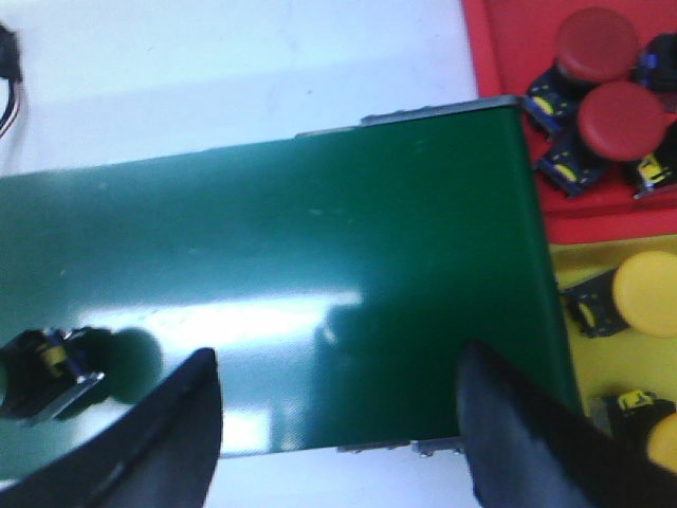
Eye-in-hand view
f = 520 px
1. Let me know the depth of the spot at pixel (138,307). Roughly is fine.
247 mm
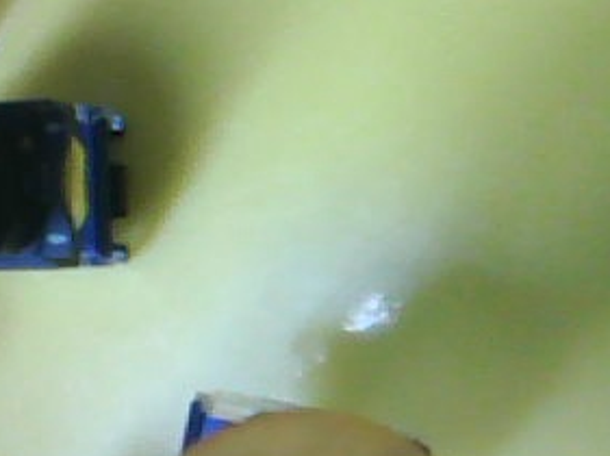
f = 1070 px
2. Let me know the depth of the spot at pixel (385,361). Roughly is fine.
207 mm
